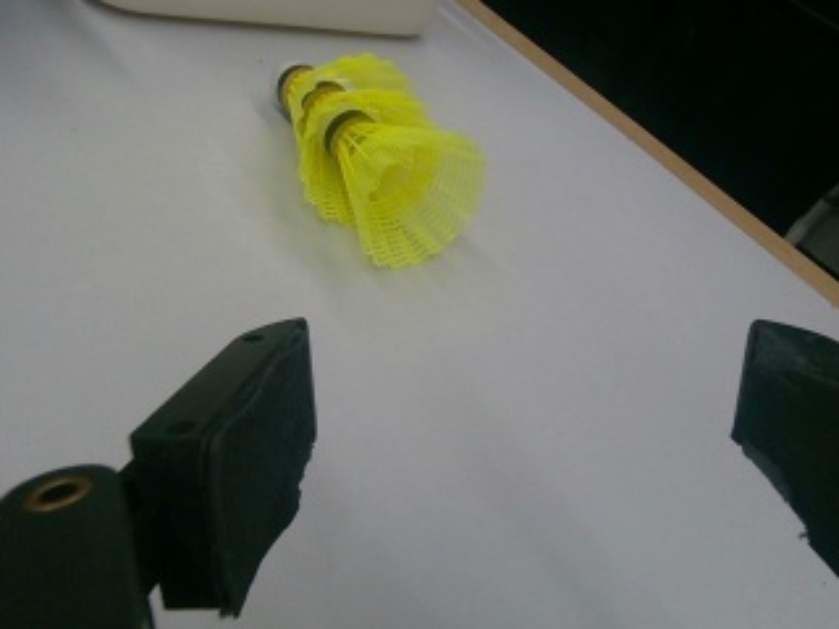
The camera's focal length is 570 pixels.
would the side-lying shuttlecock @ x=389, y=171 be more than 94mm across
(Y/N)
N

